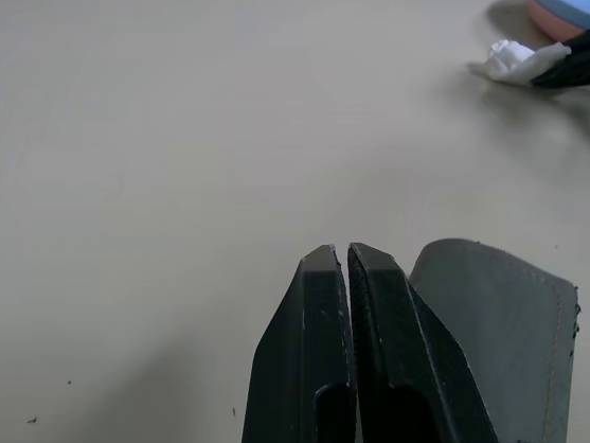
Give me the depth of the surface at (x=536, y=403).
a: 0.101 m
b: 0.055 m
a: 0.101 m
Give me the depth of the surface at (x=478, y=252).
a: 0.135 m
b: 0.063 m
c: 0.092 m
a: 0.135 m
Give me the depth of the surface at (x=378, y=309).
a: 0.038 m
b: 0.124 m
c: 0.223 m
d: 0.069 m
d: 0.069 m
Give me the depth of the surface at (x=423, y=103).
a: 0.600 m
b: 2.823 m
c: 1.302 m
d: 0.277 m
d: 0.277 m
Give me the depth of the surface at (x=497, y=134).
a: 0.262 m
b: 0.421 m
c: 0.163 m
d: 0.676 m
a: 0.262 m
